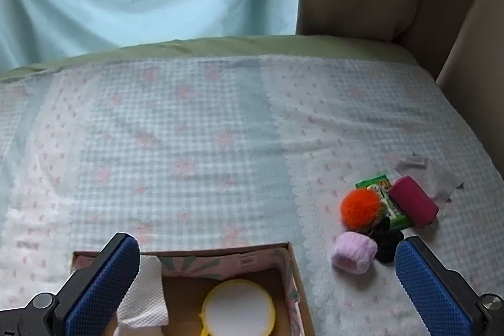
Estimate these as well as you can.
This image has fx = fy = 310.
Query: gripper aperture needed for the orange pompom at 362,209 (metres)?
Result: 0.082
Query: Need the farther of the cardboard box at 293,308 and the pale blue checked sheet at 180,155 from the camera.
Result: pale blue checked sheet
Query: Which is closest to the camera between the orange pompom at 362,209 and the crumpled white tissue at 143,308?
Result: crumpled white tissue
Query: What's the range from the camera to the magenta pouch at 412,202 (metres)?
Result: 0.525
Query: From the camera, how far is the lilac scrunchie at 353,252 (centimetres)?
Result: 44.6
